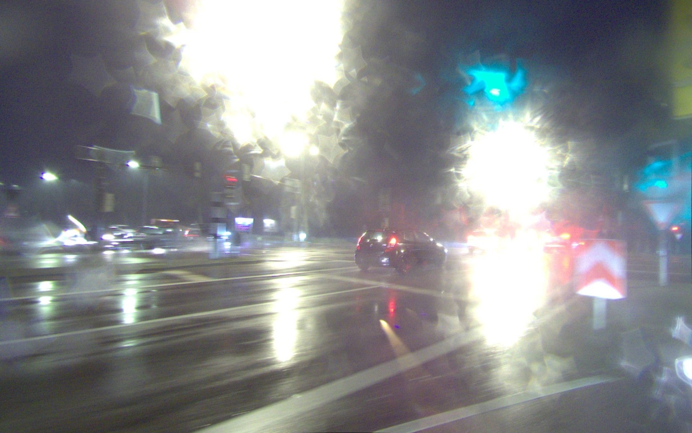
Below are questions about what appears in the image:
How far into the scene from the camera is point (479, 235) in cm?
2066

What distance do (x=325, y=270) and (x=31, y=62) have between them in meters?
10.2

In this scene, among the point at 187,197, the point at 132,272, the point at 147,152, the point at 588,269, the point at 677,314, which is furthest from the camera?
the point at 187,197

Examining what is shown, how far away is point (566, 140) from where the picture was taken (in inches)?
196

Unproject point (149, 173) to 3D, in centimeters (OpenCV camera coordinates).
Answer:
(-1420, -312, 2533)

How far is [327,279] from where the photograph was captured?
9284mm

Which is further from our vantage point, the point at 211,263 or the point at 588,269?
the point at 211,263

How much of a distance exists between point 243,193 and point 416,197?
4221 cm

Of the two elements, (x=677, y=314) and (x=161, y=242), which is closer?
(x=677, y=314)

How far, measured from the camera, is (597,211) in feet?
114

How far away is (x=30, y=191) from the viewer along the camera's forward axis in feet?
65.1

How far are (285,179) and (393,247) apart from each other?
25.3 meters

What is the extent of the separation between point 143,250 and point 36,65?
20643 mm

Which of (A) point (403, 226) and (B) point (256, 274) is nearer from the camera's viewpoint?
(B) point (256, 274)

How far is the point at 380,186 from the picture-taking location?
46.5m

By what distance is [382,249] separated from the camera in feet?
35.1

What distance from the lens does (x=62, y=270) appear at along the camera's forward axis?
983 cm

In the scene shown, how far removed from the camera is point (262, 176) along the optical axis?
3163 centimetres

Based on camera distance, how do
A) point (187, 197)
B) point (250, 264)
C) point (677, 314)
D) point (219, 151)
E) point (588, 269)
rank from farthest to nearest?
point (187, 197) > point (219, 151) > point (250, 264) > point (677, 314) > point (588, 269)

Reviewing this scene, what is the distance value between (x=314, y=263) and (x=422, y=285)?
5707 mm

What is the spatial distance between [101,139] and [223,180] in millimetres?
13813

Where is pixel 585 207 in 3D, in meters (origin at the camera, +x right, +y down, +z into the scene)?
(23.54, -1.13, 35.33)

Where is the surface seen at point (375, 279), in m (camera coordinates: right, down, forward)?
(0.72, 1.56, 9.65)
